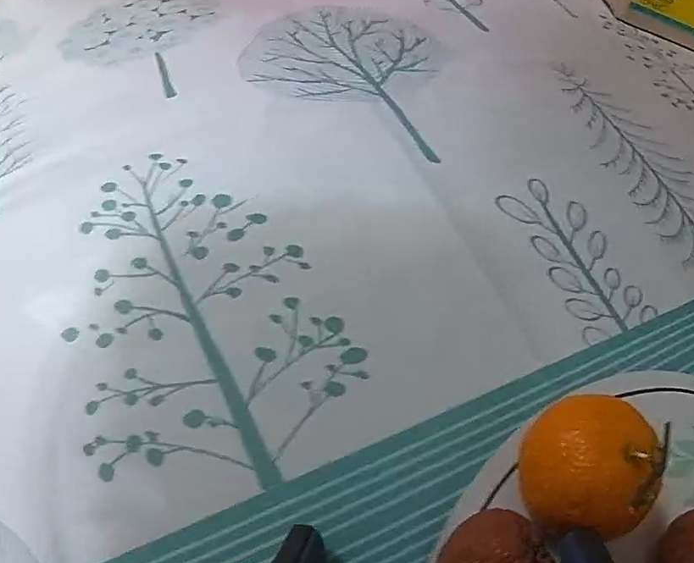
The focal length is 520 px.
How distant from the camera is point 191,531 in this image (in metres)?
0.116

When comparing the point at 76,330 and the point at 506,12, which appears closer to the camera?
the point at 76,330

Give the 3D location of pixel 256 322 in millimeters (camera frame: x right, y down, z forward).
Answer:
(-26, 11, 149)

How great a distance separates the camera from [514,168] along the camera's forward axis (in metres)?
0.198

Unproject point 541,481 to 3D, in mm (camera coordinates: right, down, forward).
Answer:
(46, 47, 110)

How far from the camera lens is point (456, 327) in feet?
0.509

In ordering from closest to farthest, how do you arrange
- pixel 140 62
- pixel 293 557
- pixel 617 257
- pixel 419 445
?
1. pixel 293 557
2. pixel 419 445
3. pixel 617 257
4. pixel 140 62

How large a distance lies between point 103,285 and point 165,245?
0.077ft

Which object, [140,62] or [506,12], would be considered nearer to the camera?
[140,62]

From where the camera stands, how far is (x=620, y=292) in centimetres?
17.2

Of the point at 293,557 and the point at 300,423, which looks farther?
the point at 300,423

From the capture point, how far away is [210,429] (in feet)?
0.430

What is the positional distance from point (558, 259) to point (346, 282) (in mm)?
77

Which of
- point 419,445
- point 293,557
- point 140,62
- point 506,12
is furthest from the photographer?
point 506,12

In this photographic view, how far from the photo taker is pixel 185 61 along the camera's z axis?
0.712 ft

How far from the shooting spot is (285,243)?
0.165 m

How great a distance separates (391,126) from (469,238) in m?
0.060

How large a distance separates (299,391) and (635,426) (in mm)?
88

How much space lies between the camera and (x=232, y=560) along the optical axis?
0.372ft

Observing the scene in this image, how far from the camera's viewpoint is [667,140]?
0.235 m

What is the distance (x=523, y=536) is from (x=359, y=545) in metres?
0.042

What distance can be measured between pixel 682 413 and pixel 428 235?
0.353 ft

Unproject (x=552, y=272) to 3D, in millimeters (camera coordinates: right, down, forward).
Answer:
(70, -5, 172)
